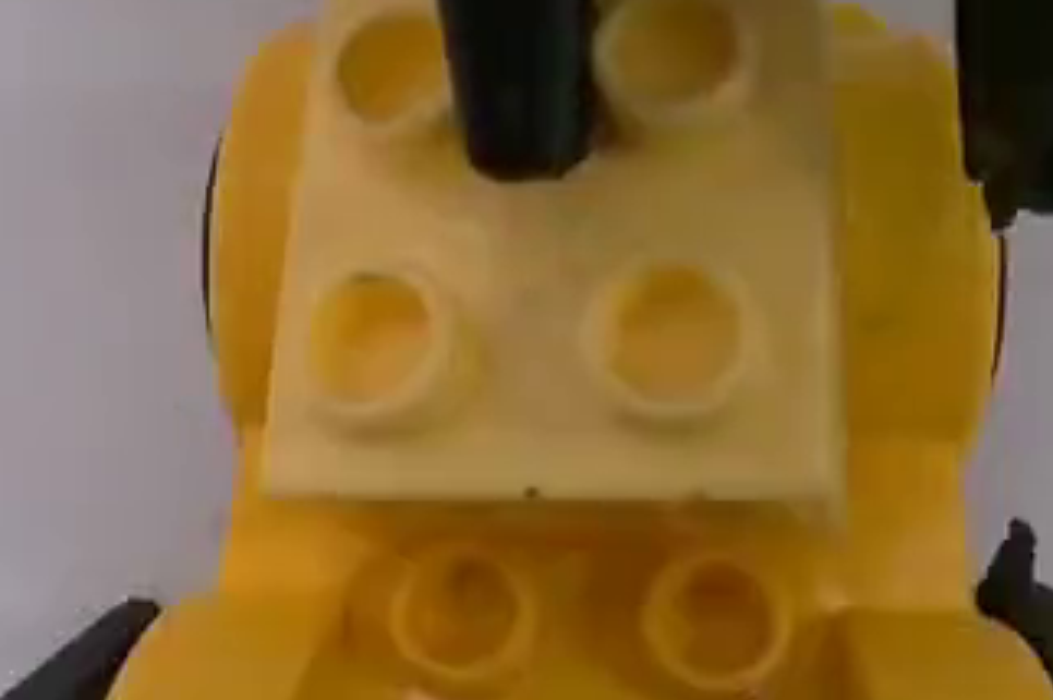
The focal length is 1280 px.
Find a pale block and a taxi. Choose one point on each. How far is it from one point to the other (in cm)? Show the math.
Pale block: pixel (760, 224), depth ≈ 7.4 cm
Taxi: pixel (596, 583), depth ≈ 8.1 cm
Difference in the image plane ≈ 2.5 cm
Depth difference = 8.1 − 7.4 = 0.7 cm
Total distance = √(difference in the image plane² + depth difference²) = √(2.5² + 0.7²) = 2.6 cm
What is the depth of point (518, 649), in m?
0.078
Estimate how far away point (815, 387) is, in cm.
7.2
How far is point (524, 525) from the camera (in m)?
0.079
